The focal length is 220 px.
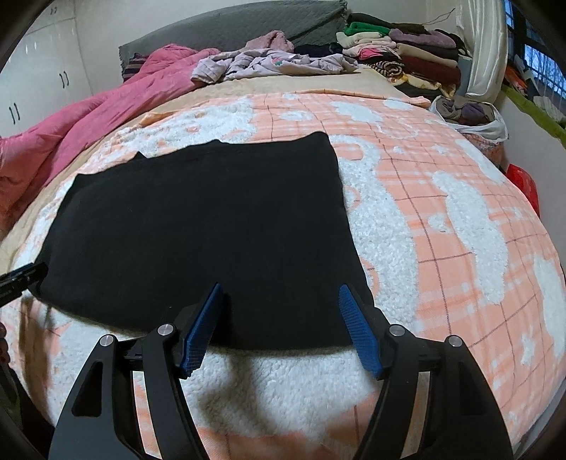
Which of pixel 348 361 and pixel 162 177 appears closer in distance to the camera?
pixel 348 361

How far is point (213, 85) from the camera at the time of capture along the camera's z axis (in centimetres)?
72.1

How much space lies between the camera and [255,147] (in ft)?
0.799

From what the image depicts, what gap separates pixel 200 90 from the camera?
0.687 m

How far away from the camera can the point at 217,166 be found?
22.5cm

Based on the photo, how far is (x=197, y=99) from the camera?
56.5 cm

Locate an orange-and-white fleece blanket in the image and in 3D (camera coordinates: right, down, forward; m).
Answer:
(442, 219), at (0.156, -0.012, 0.169)

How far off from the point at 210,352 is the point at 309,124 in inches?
13.36

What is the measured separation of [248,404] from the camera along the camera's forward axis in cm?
9.8

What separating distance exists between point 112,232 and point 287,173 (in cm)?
18.9

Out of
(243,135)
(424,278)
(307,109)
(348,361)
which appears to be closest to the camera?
(348,361)

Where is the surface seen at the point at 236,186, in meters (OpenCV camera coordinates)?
(-0.043, -0.044, 0.200)

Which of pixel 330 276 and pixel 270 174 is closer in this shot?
pixel 330 276

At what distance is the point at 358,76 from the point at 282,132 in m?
0.652

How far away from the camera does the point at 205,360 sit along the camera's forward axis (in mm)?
115

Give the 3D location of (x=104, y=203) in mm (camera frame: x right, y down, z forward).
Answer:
(-223, -36, 204)

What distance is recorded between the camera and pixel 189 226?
0.559 feet

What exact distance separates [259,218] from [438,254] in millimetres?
152
